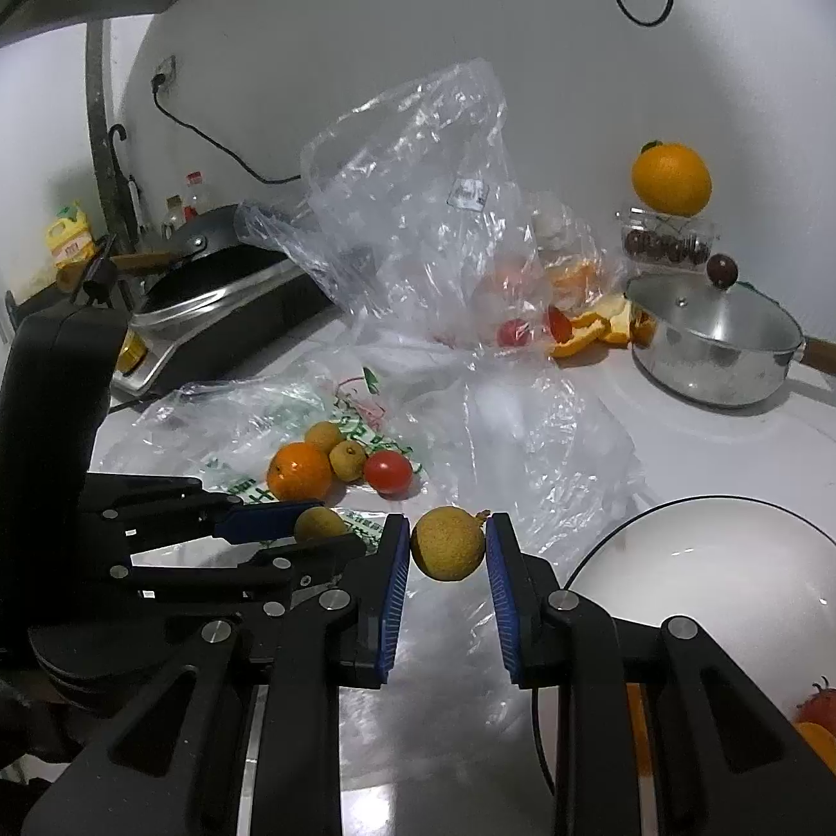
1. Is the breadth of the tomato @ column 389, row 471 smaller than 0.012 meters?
no
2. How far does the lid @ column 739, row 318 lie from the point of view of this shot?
Along the camera's viewing axis, the lid @ column 739, row 318 is 0.278 meters out.
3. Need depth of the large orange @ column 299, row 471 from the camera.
Looking through the camera, the large orange @ column 299, row 471 is about 0.214 meters away.
